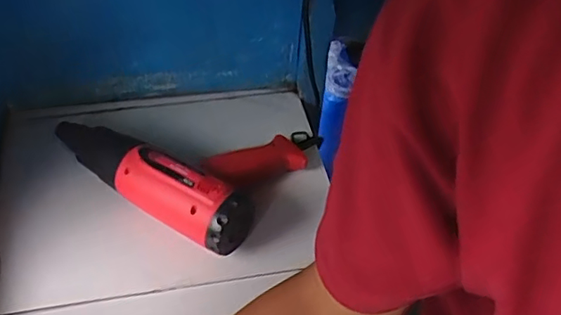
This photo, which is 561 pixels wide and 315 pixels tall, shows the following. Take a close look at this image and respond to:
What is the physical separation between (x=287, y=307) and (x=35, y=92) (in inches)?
21.80

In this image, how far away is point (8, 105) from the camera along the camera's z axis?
0.761 m

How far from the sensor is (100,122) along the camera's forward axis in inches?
30.87

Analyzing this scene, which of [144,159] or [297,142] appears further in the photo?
[297,142]

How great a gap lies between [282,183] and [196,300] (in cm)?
18.4

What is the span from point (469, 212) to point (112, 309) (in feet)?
1.376

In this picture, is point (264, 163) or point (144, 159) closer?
point (144, 159)

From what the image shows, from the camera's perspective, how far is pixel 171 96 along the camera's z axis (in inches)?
32.30

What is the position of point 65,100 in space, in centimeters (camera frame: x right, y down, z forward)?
(-31.1, -8.2, 79.8)

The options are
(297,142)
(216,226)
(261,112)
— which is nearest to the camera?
(216,226)

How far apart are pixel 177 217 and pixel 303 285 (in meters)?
0.216

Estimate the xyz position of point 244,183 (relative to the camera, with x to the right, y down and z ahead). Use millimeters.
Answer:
(-44, 31, 674)

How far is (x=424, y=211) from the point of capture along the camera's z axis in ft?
0.987

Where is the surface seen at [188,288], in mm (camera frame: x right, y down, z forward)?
(-100, 141, 593)

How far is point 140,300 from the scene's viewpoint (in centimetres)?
58.0

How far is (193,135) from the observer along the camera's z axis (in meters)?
0.802

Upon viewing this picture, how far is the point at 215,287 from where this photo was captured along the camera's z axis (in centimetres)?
59.8

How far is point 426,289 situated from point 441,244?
1.48 inches

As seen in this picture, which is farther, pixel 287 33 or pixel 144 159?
pixel 287 33

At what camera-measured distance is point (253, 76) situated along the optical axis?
825mm

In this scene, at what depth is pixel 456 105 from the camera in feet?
0.796

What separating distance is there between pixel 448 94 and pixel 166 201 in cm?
41.7

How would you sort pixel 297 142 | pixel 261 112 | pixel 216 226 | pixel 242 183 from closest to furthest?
pixel 216 226 < pixel 242 183 < pixel 297 142 < pixel 261 112
